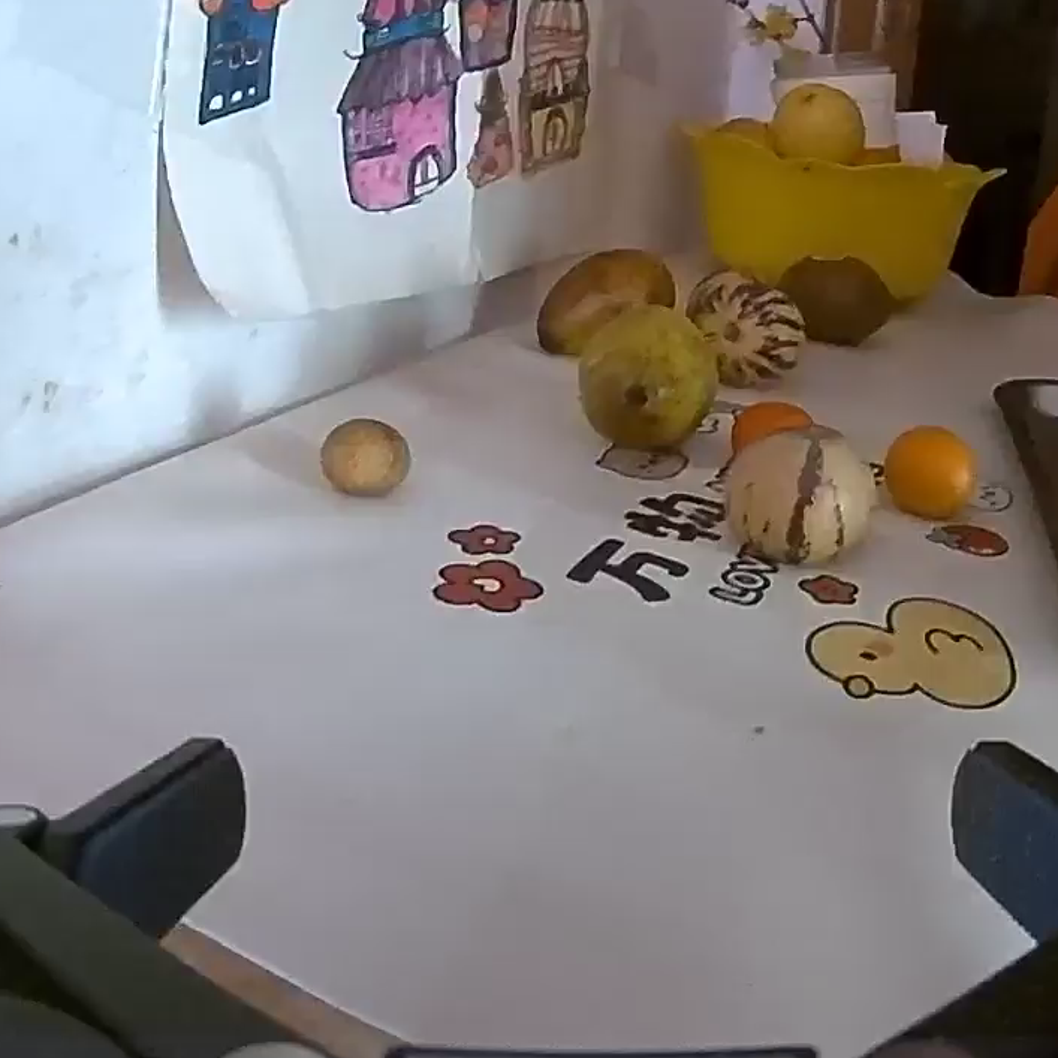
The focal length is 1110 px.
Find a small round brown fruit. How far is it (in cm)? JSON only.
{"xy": [365, 458], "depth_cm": 35.4}
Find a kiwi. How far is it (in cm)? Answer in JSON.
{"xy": [837, 301], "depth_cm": 59.8}
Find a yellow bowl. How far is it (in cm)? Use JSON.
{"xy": [829, 216], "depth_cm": 64.3}
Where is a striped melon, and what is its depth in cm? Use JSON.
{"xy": [799, 496], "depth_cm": 33.4}
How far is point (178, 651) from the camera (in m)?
0.26
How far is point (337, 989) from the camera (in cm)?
17.6
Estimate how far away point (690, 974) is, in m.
0.19
